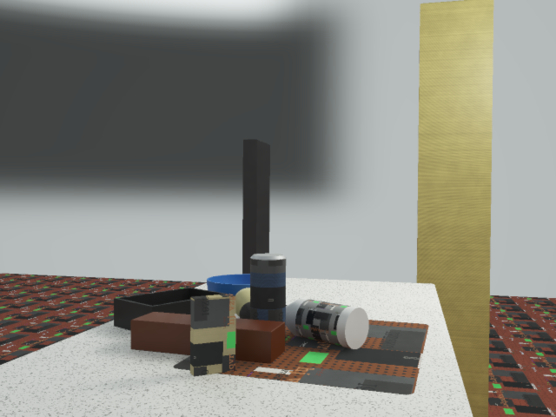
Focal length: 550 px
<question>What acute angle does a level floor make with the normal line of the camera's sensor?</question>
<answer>1 degree</answer>
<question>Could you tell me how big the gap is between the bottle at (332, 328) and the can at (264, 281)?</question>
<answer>0.6 inches</answer>
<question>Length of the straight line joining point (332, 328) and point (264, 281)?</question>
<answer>4.7 inches</answer>
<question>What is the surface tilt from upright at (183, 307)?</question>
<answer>0 degrees</answer>
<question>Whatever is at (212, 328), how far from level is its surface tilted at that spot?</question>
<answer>90 degrees</answer>
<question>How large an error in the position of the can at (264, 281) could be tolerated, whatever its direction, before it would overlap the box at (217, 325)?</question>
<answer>3.9 inches</answer>
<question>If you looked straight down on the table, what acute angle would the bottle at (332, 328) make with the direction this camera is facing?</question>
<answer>47 degrees</answer>
